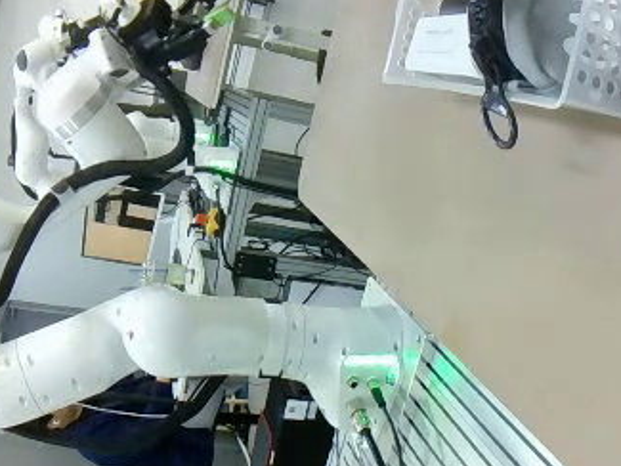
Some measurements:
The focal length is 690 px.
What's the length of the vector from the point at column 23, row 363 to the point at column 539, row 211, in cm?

69.9 centimeters

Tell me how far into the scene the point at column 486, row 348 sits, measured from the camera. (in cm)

52.7 centimeters

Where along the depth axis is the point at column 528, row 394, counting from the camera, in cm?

46.5 centimeters

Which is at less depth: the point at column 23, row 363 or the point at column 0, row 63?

the point at column 23, row 363

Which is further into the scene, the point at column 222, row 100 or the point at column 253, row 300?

the point at column 222, row 100

